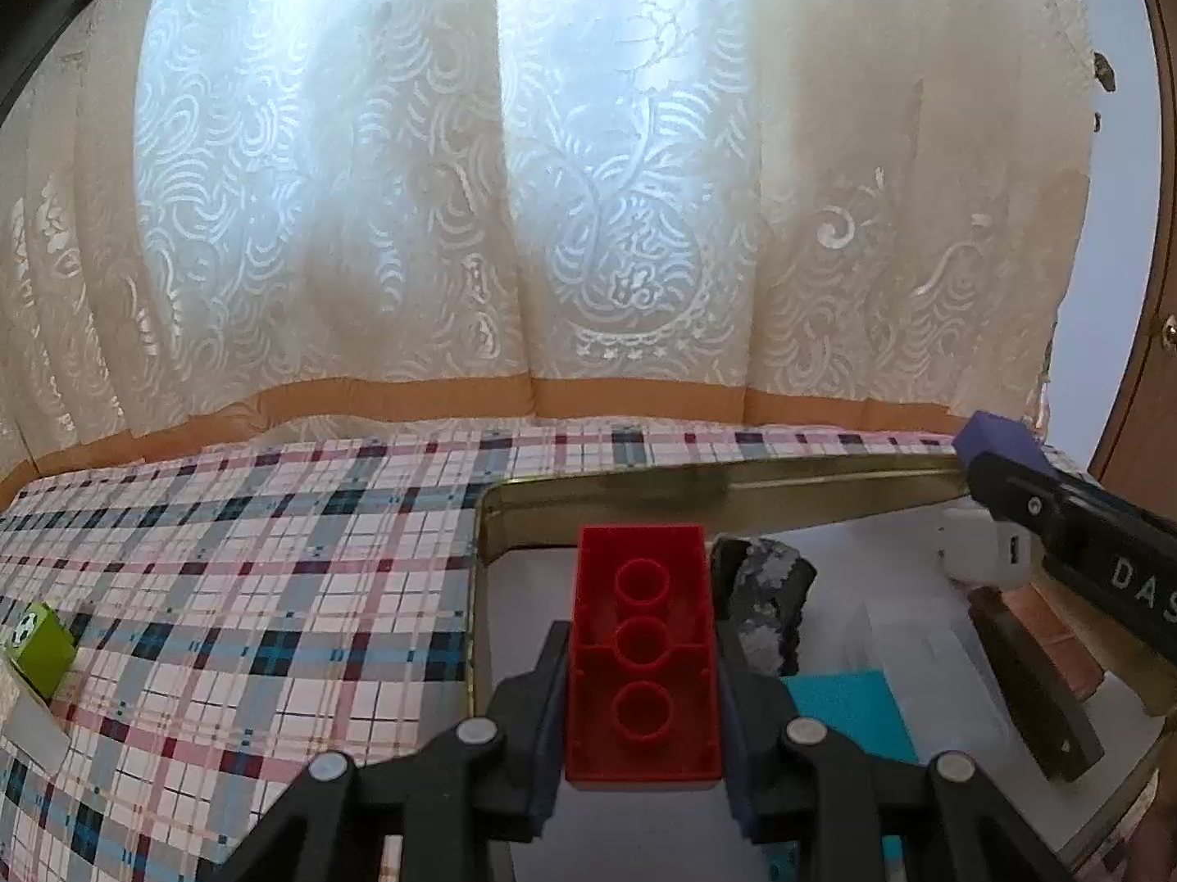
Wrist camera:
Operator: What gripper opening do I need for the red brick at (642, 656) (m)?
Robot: Best guess: 0.031 meters.
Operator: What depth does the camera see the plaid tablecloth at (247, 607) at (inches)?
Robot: It's 7.1 inches away.
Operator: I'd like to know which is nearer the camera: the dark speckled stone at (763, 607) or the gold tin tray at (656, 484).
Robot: That's the dark speckled stone.
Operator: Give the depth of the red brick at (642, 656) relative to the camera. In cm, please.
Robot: Close to 11.1 centimeters.
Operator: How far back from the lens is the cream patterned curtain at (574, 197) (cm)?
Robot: It's roughly 24.5 centimeters from the lens.
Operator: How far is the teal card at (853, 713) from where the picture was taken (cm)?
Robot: Roughly 12.9 centimeters.
